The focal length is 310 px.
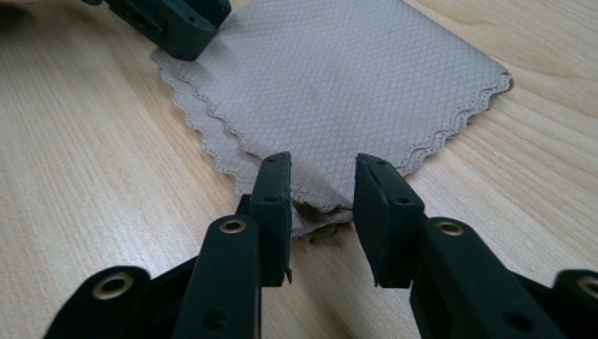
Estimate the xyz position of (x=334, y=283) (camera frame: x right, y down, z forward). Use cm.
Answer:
(1.3, 4.0, 10.8)

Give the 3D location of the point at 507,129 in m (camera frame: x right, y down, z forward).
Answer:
(0.093, -0.018, 0.135)

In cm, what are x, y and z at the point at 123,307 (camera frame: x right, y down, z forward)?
(-3.0, 2.4, 5.3)

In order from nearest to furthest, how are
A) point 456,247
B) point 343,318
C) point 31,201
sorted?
1. point 456,247
2. point 343,318
3. point 31,201

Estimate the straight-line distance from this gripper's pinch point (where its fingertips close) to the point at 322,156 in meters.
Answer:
0.015

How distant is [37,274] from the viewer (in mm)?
111

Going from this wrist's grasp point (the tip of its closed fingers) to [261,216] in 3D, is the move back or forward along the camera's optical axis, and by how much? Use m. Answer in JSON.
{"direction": "back", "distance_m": 0.040}

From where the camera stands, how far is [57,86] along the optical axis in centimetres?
15.6

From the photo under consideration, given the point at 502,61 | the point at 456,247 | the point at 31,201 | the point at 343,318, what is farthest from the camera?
the point at 502,61

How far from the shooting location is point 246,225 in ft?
0.228

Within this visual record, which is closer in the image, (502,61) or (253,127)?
(253,127)

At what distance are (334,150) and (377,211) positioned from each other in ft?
0.147

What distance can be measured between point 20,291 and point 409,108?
0.165 metres

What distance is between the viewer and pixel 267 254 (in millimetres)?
73

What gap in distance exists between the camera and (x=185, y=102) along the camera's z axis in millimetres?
141

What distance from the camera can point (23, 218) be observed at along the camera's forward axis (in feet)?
0.400

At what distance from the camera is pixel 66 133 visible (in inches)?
5.57

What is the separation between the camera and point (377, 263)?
0.077 metres

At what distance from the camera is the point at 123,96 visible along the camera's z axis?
0.151 metres

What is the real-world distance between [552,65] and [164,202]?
0.196m

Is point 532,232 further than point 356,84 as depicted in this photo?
No

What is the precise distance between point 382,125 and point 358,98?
1.9 cm

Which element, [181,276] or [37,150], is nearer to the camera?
[181,276]

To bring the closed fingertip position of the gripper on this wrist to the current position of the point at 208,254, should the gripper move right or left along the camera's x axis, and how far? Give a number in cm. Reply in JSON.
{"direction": "left", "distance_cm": 2.7}

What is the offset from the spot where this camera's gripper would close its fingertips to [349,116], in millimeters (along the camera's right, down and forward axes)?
(13, -31, 19)

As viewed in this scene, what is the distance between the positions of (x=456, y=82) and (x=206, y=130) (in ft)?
0.372

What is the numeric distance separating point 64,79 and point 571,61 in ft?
0.853
